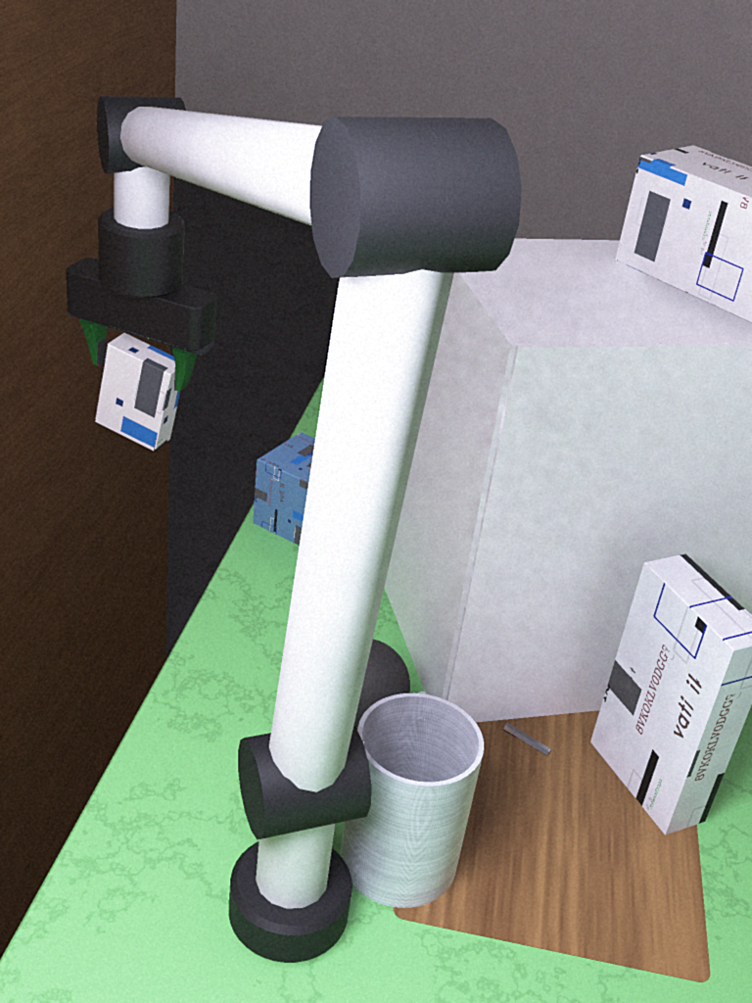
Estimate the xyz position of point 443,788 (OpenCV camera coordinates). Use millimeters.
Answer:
(40, 173, 703)

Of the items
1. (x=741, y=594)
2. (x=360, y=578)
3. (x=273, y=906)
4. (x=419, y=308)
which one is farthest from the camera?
(x=741, y=594)

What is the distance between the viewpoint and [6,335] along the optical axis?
3.997 feet

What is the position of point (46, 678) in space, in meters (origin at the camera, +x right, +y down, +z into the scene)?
(-0.436, 0.234, 1.541)

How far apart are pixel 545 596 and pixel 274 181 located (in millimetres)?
421

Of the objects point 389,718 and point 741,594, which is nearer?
point 389,718

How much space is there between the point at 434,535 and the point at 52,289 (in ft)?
2.09

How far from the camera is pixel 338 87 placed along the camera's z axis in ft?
12.56

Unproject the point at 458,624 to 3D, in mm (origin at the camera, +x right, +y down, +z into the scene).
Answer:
(61, 90, 854)

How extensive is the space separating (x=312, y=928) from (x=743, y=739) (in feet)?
1.34

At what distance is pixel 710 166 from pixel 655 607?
1.029ft

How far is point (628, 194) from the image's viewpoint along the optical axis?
130.73 inches

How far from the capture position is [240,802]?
0.82 meters

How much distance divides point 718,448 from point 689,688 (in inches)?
6.58

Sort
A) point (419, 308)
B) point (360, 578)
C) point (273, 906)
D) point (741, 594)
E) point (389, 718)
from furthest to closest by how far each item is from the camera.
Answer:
point (741, 594) → point (389, 718) → point (273, 906) → point (360, 578) → point (419, 308)

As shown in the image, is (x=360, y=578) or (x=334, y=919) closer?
(x=360, y=578)

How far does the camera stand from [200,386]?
120.34 inches

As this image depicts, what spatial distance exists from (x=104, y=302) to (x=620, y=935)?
2.142ft

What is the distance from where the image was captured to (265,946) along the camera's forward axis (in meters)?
0.71

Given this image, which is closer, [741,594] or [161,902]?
[161,902]

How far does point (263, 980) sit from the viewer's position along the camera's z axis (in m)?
0.71

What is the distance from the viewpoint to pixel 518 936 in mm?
753

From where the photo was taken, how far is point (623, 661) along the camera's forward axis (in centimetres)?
85.2
